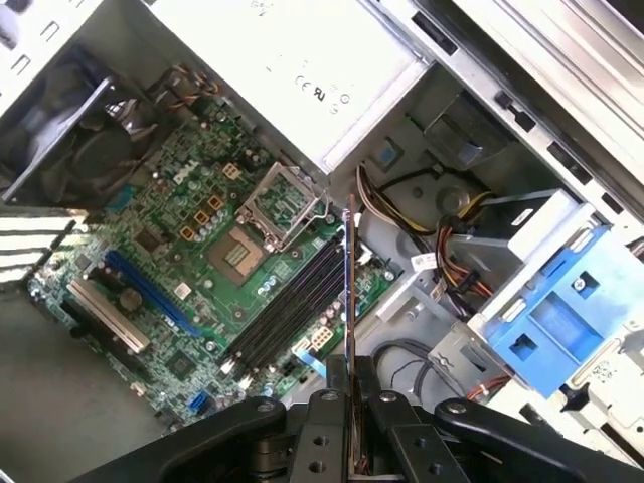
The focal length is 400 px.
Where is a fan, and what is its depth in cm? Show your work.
Location: (70, 153)
Endpoints: (18, 203), (125, 80)
Size in pixels = √((125 - 18)² + (203 - 80)²) = 163 px
Physical size ≈ 9.2 cm
Distance from the camera = focal length × physical size / size in pixels = 400 × 9.2 / 163 = 22.6 cm
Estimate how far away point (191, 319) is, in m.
0.358
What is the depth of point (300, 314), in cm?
34.9
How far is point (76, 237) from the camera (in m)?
0.359
